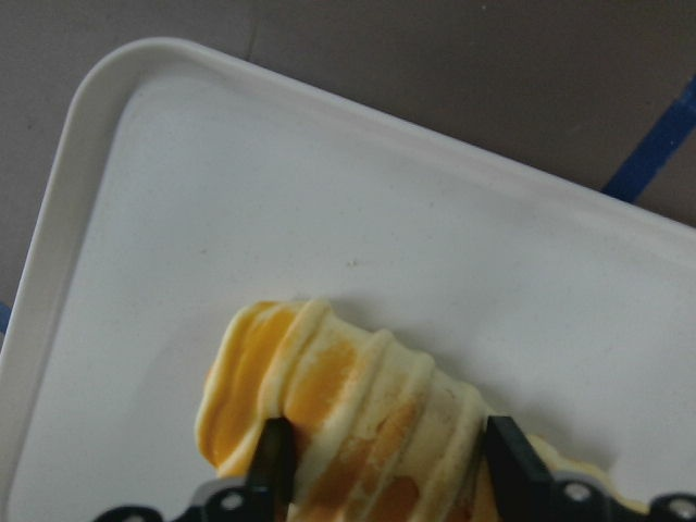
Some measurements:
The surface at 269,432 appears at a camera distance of 14.2 cm.
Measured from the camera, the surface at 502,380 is 16.3 cm away.
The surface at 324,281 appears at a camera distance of 16.9 cm.
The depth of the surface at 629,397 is 15.9 cm.
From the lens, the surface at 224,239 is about 17.2 cm away.
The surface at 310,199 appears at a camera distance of 16.7 cm.
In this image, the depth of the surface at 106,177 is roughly 17.5 cm.
